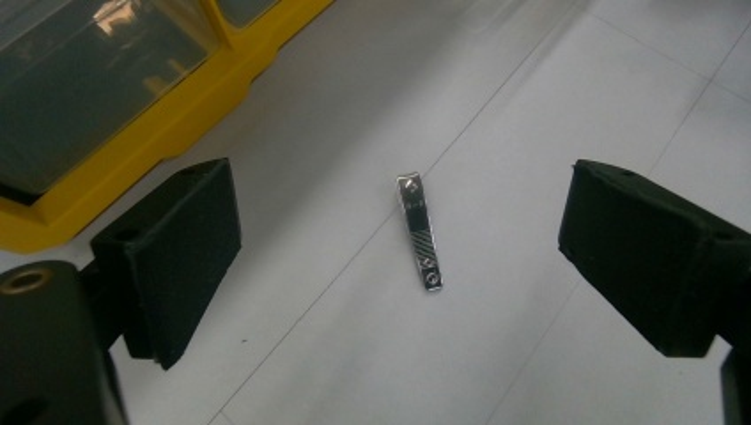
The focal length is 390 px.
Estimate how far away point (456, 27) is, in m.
0.237
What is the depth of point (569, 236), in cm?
9.4
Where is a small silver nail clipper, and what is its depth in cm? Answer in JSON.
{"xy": [420, 232], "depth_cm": 18.6}
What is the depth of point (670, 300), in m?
0.068
